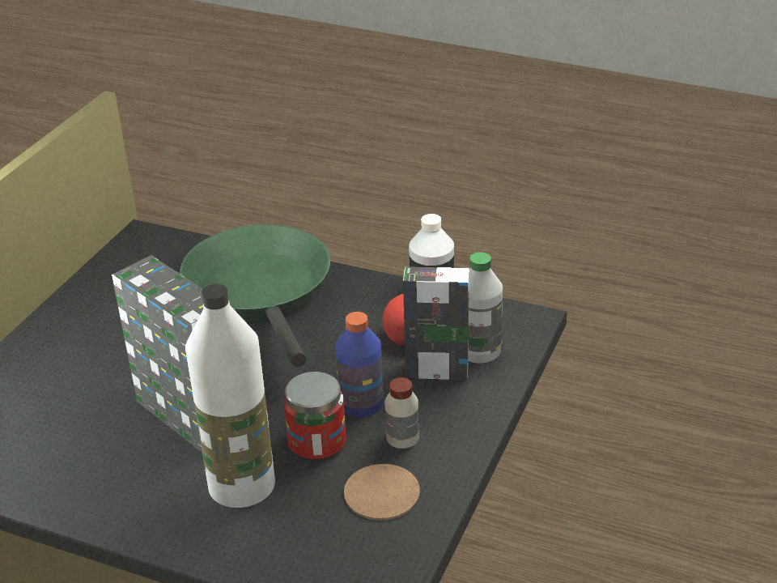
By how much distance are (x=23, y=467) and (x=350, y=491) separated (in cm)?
44.8

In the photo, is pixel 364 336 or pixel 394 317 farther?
pixel 394 317

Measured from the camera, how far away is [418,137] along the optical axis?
4.33 m

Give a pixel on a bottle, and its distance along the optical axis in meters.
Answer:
(230,403), 1.463 meters

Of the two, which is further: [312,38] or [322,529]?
[312,38]

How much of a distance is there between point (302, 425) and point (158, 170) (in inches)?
108.21

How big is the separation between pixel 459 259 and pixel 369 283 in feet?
5.71

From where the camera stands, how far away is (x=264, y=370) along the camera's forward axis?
1791 millimetres

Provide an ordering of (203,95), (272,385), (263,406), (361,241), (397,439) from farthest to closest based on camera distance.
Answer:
(203,95) > (361,241) > (272,385) > (397,439) > (263,406)

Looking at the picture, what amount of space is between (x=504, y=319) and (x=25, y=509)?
75.5 cm

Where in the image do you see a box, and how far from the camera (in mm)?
[436,322], 1702 mm

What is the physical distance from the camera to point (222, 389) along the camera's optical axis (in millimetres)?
1450

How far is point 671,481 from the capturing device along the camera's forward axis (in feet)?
9.47

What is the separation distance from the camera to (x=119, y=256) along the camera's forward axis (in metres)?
2.05

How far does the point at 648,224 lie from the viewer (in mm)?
3808

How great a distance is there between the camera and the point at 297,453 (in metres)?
1.63

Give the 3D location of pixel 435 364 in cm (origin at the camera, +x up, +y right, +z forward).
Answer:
(-10.5, 6.7, 174.6)

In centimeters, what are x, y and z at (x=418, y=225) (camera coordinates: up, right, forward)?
(20.9, 9.4, 384.8)

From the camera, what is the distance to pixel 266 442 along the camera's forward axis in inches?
60.59
